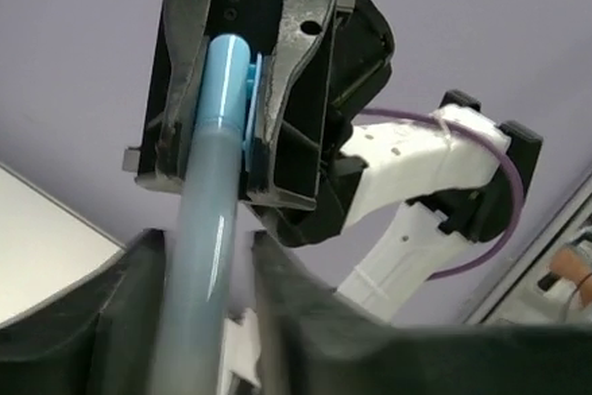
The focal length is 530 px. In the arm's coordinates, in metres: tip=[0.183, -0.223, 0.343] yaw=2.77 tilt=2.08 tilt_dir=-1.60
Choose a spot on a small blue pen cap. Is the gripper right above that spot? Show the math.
Small blue pen cap: at (221, 105)
Spot straight below the gripper: (207, 237)
Offset right in the image ≈ -0.015 m (measured in the arm's xy plane; from this camera angle, the point appears right of the landing spot)
Offset up in the image ≈ 0.013 m
Image right, in the arm's axes = (cos(yaw), sin(yaw)) = (cos(2.77), sin(2.77)) = (-0.932, 0.363)
Image up, in the arm's axes = (-sin(yaw), cos(yaw)) = (-0.363, -0.932)
Move = offset right × image right + offset up × image up = -0.015 × (-0.932, 0.363) + 0.013 × (-0.363, -0.932) = (0.009, -0.018) m
Goal = tip + move = (0.183, -0.223) + (0.009, -0.018) = (0.192, -0.241) m
Distance to move = √(0.009² + (-0.018)²) = 0.02012 m
Lined up (within 0.02 m)? 0.02012 ≥ 0.02, so no
